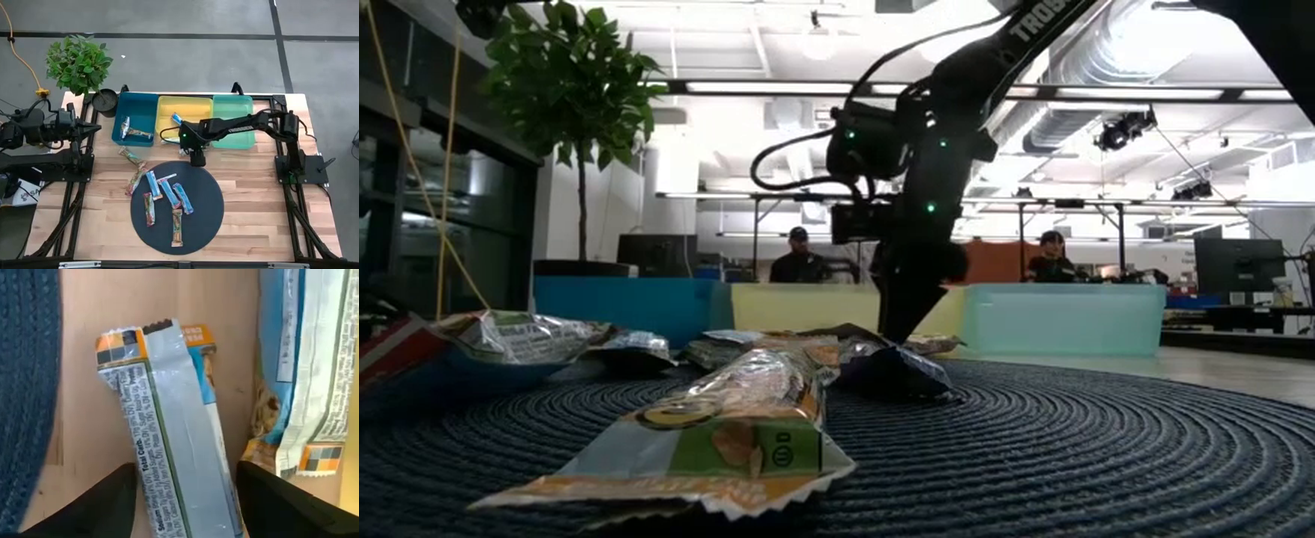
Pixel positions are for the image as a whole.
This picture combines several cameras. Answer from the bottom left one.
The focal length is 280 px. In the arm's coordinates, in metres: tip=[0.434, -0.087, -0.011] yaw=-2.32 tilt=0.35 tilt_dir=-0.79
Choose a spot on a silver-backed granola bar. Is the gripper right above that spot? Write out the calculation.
Silver-backed granola bar: pixel (173, 441)
Going straight down, the gripper lands at: (187, 471)
Error right in the image ≈ -0.007 m
Error up in the image ≈ 0.013 m
Image right, in the arm's axes = (cos(yaw), sin(yaw)) = (cos(-2.32), sin(-2.32)) = (-0.681, -0.732)
Image up, in the arm's axes = (-sin(yaw), cos(yaw)) = (0.732, -0.681)
Move = error right · image right + error up · image up = -0.007 · (-0.681, -0.732) + 0.013 · (0.732, -0.681) = (0.014, -0.004) m
Target = tip + move = (0.434, -0.087) + (0.014, -0.004) = (0.448, -0.091) m
Distance to move = √(0.014² + (-0.004)²) = 0.015 m
Lined up (within 0.02 m)? 0.015 < 0.02, so yes
